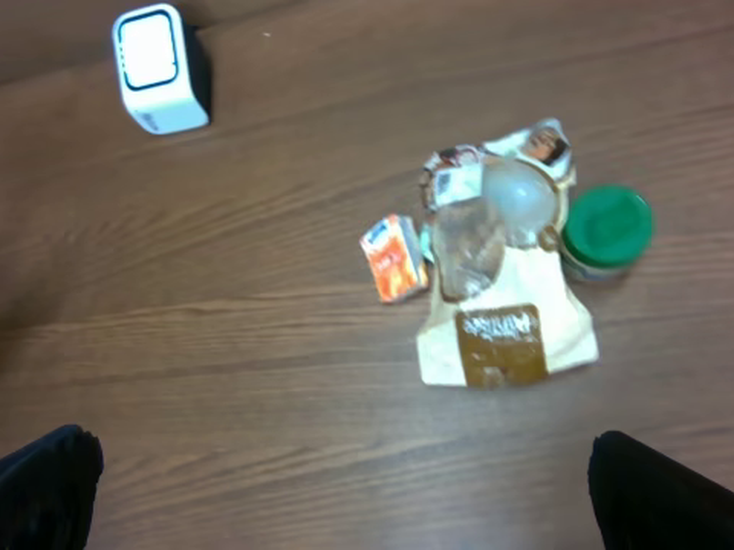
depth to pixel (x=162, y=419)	54.0 centimeters
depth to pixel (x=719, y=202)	46.0 centimeters
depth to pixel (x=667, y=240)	46.3 centimeters
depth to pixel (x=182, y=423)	53.3 centimeters
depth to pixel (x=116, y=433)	54.9 centimeters
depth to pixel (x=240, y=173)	58.9 centimeters
